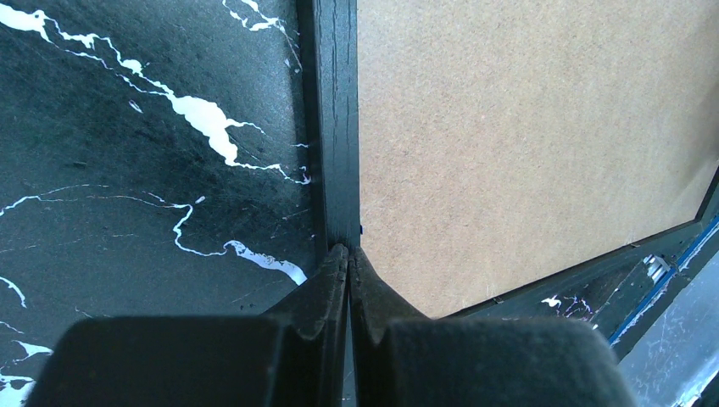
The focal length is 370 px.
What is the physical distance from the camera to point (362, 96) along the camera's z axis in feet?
0.44

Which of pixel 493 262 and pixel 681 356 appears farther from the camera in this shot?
pixel 681 356

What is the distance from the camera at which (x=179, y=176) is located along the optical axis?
4.95 inches

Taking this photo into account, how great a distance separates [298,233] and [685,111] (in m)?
0.26

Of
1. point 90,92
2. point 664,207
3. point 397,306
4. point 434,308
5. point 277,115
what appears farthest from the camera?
point 664,207

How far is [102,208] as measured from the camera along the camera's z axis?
119mm

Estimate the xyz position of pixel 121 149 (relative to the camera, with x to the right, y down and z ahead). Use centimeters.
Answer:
(-7.3, -1.8, 11.5)

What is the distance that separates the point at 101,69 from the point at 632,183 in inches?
11.51

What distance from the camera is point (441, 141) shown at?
157 millimetres

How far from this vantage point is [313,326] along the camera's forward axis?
0.07 meters

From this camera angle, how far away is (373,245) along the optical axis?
164 millimetres

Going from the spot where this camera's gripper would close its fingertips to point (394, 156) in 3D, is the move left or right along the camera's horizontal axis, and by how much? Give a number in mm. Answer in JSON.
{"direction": "right", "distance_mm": 19}

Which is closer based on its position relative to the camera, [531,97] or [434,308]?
[531,97]

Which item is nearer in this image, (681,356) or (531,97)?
(531,97)

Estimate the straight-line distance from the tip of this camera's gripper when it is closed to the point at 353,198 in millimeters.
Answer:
21

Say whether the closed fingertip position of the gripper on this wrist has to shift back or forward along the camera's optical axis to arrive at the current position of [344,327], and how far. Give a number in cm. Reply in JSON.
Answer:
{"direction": "back", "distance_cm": 5.3}

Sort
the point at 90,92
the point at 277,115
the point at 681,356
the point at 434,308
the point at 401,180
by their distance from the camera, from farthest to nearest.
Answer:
the point at 681,356 > the point at 434,308 > the point at 401,180 > the point at 277,115 > the point at 90,92

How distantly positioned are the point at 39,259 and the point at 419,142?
0.14m

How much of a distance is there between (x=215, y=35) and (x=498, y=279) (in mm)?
192

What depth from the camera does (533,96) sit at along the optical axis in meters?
0.17

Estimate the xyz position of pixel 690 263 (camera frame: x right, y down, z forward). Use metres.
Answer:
(0.336, 0.056, 0.360)

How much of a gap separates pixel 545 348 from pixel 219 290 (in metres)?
0.14

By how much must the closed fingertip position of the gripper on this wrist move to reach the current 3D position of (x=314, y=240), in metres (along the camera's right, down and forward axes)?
(-0.015, -0.003, 0.011)

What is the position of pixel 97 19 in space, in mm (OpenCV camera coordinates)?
(-70, -52, 100)

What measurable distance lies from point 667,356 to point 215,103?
0.61 m

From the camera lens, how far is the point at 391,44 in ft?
0.43

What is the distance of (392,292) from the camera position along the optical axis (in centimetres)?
9.4
